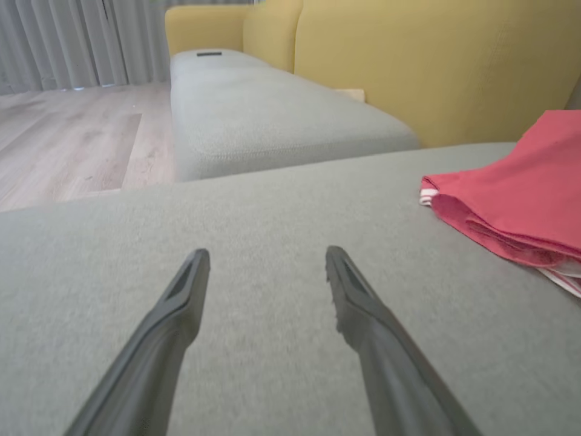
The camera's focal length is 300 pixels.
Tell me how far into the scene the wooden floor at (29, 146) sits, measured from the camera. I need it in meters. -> Measured from the camera, the wooden floor at (29, 146) is 1.53 m away.
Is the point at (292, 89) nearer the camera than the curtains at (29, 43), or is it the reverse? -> The nearer to the camera, of the point at (292, 89) and the curtains at (29, 43), is the point at (292, 89).
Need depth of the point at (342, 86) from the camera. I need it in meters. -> Along the camera's viewing axis, the point at (342, 86) is 1.13 m out.
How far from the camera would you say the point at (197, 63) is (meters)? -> In camera coordinates, the point at (197, 63) has a depth of 1.54 m.
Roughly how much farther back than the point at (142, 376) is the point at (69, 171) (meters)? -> How much farther the point at (69, 171) is than the point at (142, 376) from the camera: 1.21 m.
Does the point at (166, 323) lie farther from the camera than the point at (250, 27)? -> No
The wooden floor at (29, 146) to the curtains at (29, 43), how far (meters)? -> As the crow flies, the wooden floor at (29, 146) to the curtains at (29, 43) is 2.06 m.
